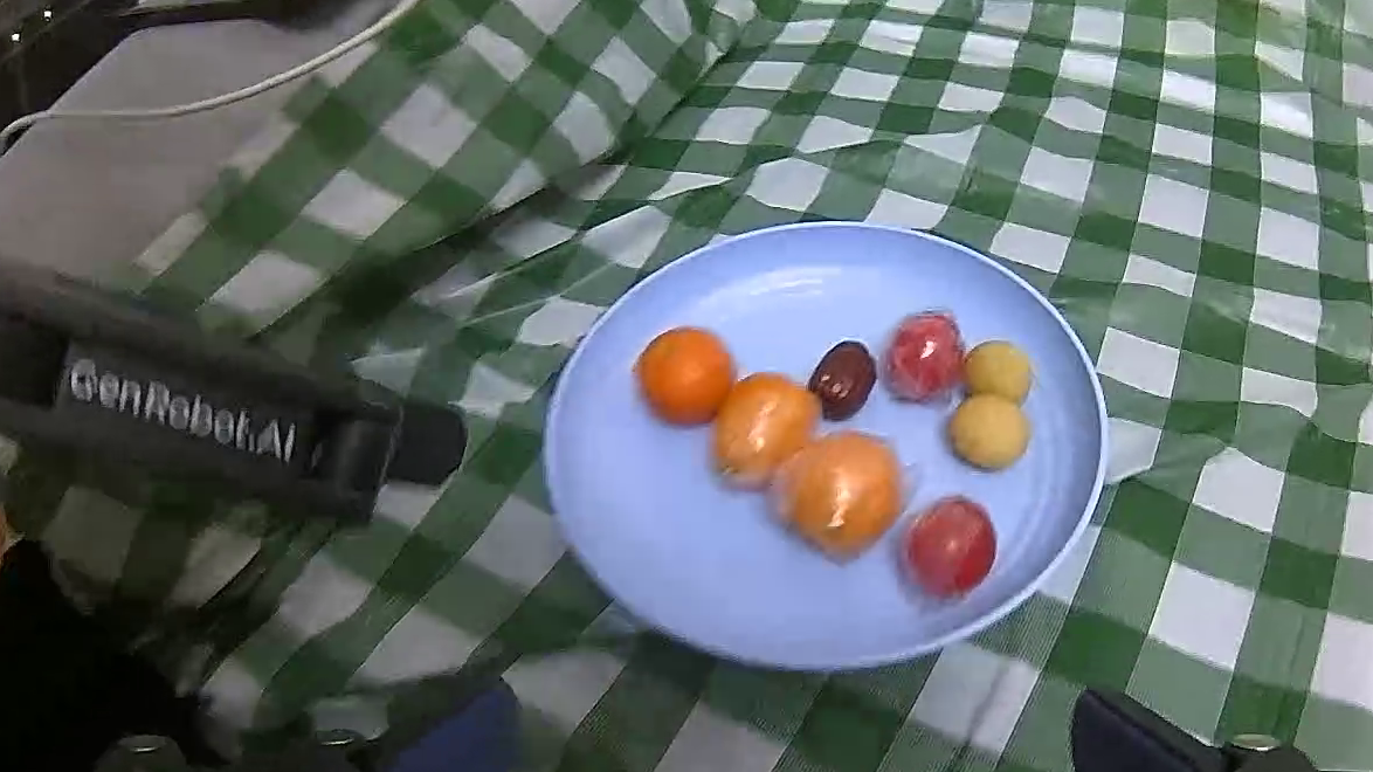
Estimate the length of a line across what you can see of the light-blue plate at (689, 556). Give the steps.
Real size ≈ 19.6 cm
Edges: (545, 447), (1106, 447)
Size in the image = 1106 - 545 = 561 px
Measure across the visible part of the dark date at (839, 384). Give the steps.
Real size ≈ 2.7 cm
Edges: (821, 403), (870, 353)
Size in the image = √((870 - 821)² + (403 - 353)²) = 70 px
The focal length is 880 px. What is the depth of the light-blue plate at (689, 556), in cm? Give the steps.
Depth = focal length × real size / size in the image = 880 × 19.6 / 561 = 30.7 cm
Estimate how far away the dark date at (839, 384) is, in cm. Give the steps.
Depth = focal length × real size / size in the image = 880 × 2.7 / 70 = 33.9 cm
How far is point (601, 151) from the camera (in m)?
0.407
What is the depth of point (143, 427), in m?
0.101
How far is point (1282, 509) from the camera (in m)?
0.288
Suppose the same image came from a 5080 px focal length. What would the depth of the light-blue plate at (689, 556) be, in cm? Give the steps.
Depth = focal length × real size / size in the image = 5080 × 19.6 / 561 = 177.5 cm
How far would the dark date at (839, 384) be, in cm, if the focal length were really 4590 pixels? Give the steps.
Depth = focal length × real size / size in the image = 4590 × 2.7 / 70 = 177.0 cm
